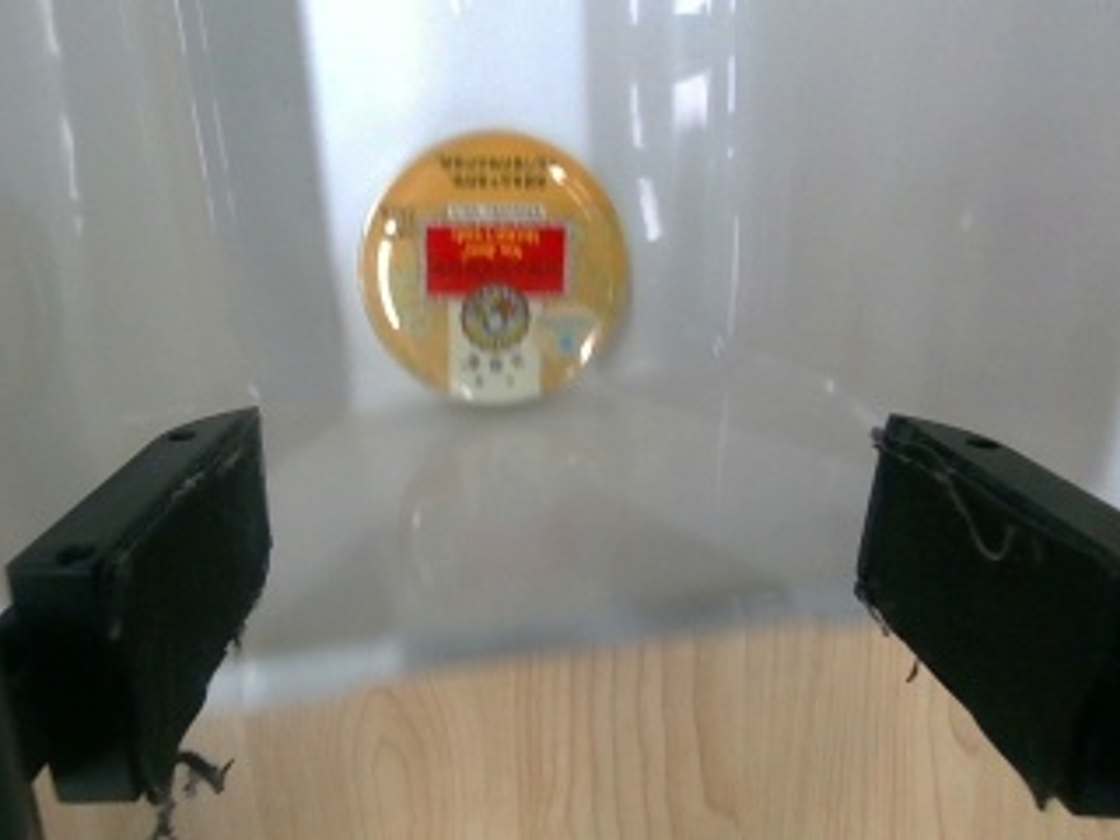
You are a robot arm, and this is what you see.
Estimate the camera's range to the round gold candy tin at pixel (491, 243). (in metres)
Approx. 0.205 metres

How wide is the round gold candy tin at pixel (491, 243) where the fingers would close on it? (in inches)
Approx. 2.8 inches

